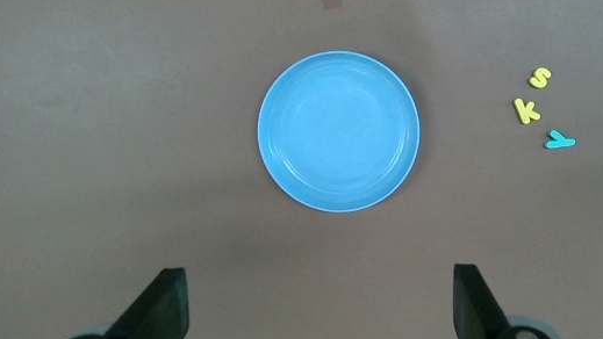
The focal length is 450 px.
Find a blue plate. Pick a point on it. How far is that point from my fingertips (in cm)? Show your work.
Where the fingertips would meet: pixel (322, 274), depth ≈ 16.4 cm
Blue plate: pixel (338, 128), depth ≈ 56.5 cm
Ahead = object depth - fingertip depth = 56.5 - 16.4 = 40.1 cm
Right of the fingertips ≈ -0.5 cm
Down from the fingertips ≈ -3.3 cm
Straight-line distance = sqrt(ahead^2 + right^2 + down^2) = sqrt(40.1^2 + (-0.5)^2 + (-3.3)^2) = 40.2 cm
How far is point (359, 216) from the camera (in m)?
0.577
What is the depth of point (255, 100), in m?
0.575
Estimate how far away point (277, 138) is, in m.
0.564
